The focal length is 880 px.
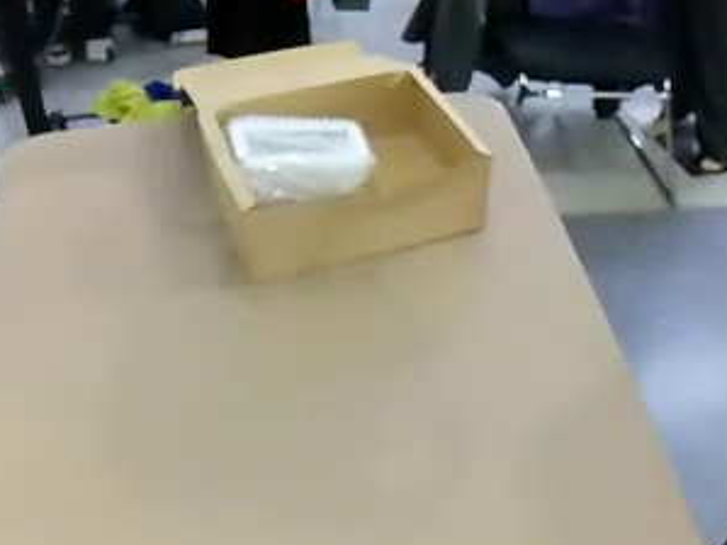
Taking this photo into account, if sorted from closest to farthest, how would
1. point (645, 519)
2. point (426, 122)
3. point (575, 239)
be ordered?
1. point (645, 519)
2. point (426, 122)
3. point (575, 239)

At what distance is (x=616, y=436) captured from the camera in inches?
27.01

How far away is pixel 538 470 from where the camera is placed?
662 millimetres

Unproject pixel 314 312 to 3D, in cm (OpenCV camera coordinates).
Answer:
(-4.3, 3.5, 79.1)

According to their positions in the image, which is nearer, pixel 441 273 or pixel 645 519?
pixel 645 519

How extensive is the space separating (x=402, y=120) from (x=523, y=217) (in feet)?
0.622

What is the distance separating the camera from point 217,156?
32.31 inches

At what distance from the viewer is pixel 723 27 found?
233.6 centimetres

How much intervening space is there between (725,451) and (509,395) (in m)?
1.314

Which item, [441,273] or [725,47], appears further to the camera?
[725,47]

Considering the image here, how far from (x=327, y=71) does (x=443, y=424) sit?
1.472ft

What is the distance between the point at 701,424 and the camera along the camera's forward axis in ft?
6.100

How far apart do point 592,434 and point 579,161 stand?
1.991m

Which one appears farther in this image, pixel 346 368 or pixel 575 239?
pixel 575 239

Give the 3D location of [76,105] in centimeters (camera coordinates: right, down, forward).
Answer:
(-92.4, -55.9, 275.2)

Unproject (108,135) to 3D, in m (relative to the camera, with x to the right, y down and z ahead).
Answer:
(-0.301, -0.169, 1.019)

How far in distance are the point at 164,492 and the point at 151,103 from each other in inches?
70.98

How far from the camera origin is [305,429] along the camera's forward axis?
2.272ft

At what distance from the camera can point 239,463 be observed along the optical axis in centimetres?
66.8

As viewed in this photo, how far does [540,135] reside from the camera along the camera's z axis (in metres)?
2.652

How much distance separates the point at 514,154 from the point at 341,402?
40.4 centimetres

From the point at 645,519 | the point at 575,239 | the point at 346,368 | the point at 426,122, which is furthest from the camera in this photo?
the point at 575,239

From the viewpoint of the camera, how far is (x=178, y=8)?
3095 millimetres
